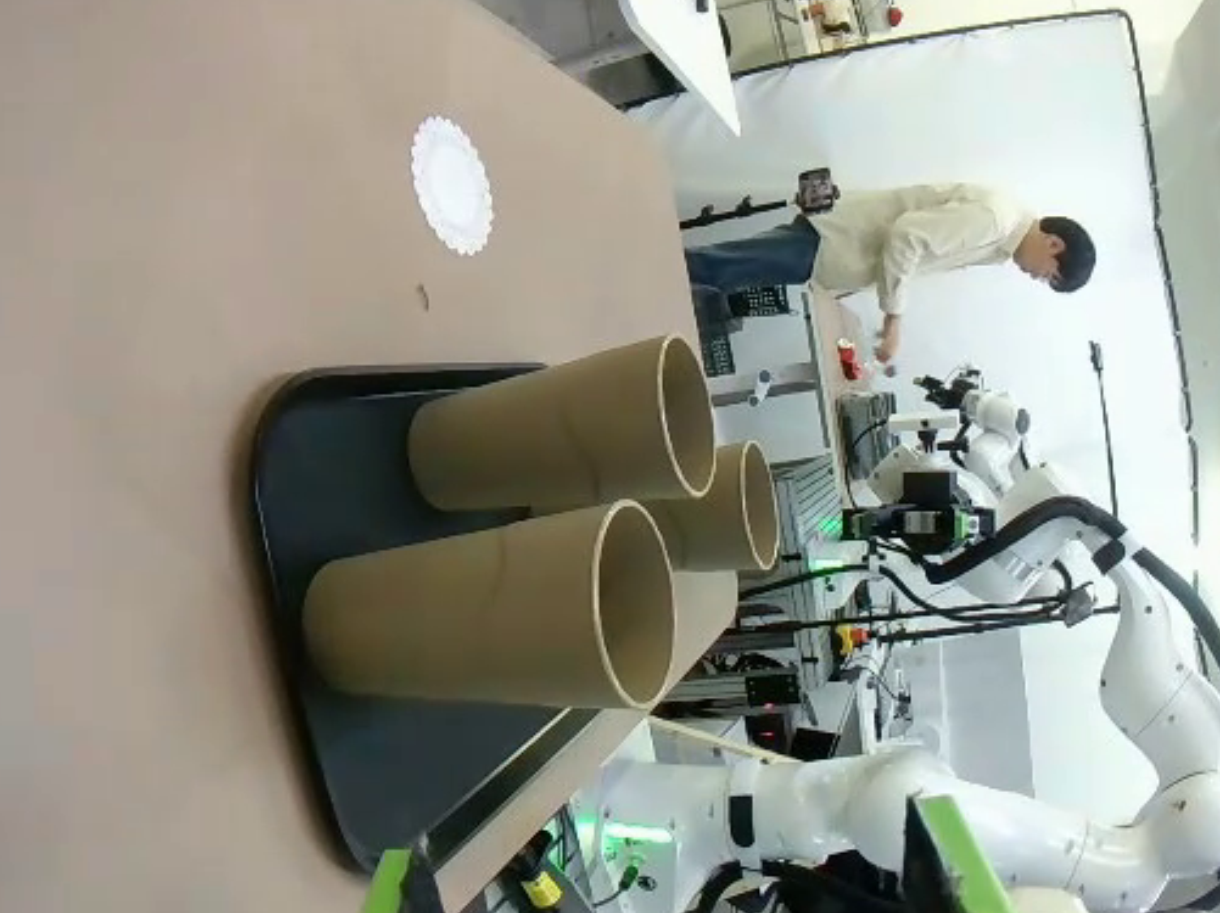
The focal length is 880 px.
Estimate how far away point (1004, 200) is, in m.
2.314
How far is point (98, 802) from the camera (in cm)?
25.4
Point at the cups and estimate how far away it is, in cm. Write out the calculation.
Pixel: (512, 441)
Edge pixels: (406, 444), (712, 414)
Apparent span = sqrt((712 - 406)^2 + (444 - 414)^2) = 307 px
True span: about 16.9 cm
Depth = focal length * true span / apparent span = 880 * 16.9 / 307 = 48.4 cm
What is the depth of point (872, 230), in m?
2.381
